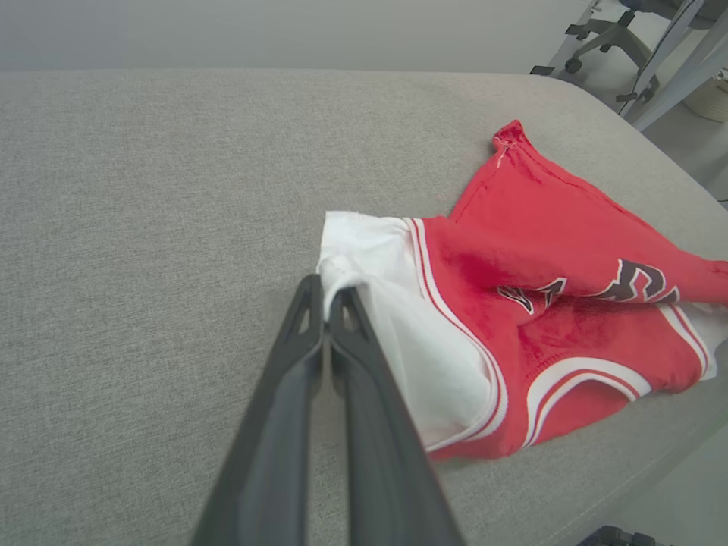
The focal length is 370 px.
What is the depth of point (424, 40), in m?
0.626
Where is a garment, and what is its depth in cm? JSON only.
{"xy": [523, 290], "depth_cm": 26.3}
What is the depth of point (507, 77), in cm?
53.7
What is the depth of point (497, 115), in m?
0.447
